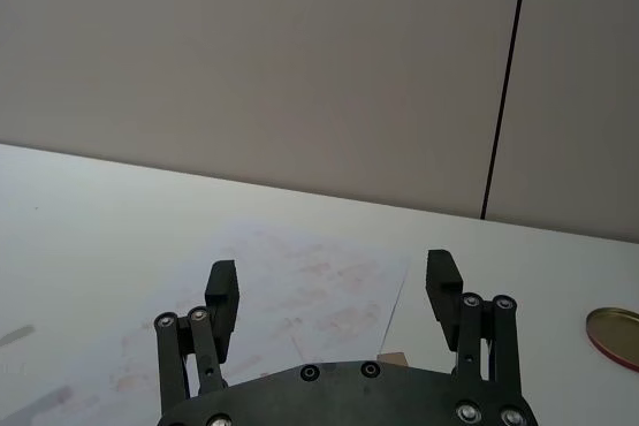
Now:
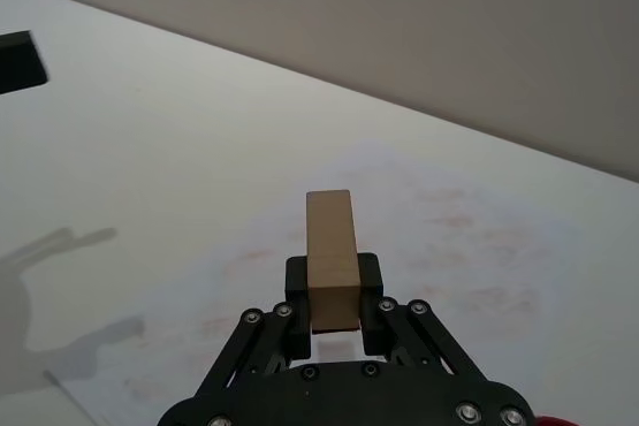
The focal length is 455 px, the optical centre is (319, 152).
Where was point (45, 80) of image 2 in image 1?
out of view
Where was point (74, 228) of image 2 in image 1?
out of view
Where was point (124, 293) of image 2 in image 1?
[48, 373]
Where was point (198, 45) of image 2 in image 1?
[89, 162]
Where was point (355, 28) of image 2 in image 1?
[224, 132]
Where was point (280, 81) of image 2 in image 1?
[167, 182]
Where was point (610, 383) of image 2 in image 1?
[426, 353]
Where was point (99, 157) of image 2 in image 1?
[6, 270]
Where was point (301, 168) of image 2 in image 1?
[191, 249]
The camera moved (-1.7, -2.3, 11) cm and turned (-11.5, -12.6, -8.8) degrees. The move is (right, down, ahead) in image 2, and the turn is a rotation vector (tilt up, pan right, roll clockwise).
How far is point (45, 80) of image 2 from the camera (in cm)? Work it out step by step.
Same point in image 1: out of view, so can't triangulate
Depth ≈ 16.2 cm
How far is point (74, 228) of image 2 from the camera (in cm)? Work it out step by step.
Same point in image 1: out of view, so can't triangulate
Depth ≈ 31.5 cm
